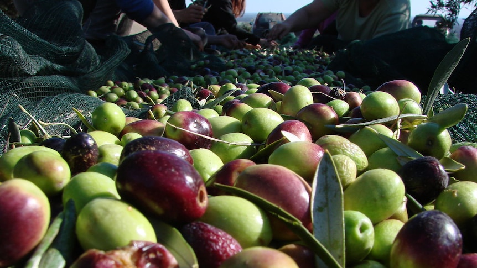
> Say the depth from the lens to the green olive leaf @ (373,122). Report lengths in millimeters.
207 mm.
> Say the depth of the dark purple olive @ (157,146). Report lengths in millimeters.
166 mm.
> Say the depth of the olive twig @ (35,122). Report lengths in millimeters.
212 mm.
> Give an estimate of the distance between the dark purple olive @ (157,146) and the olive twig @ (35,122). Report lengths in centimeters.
7.1 cm.
